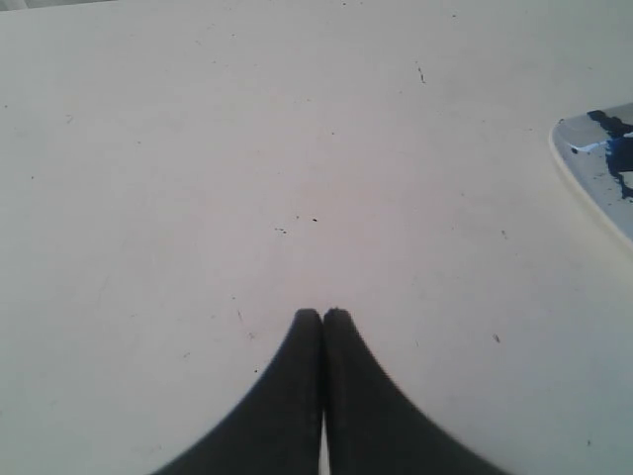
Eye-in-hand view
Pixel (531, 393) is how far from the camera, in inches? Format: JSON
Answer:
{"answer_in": 9.0}
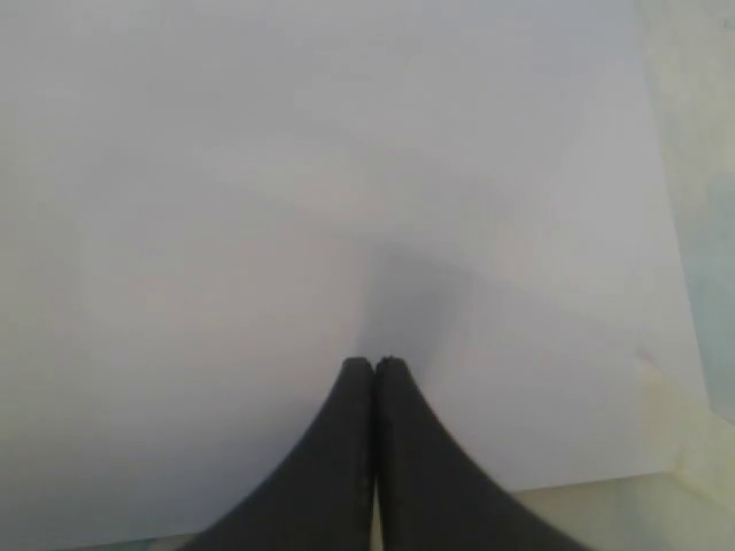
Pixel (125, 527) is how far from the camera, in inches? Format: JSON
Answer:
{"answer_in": 4.4}
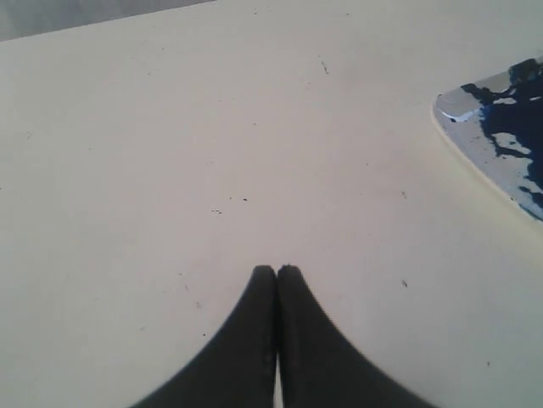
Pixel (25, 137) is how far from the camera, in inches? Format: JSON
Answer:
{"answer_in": 16.8}
